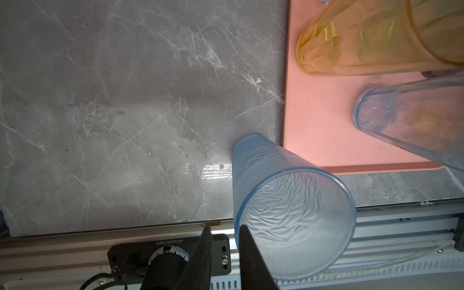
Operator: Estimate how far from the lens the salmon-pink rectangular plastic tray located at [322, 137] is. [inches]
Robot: 9.4 inches
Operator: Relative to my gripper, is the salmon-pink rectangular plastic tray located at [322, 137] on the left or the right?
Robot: Right
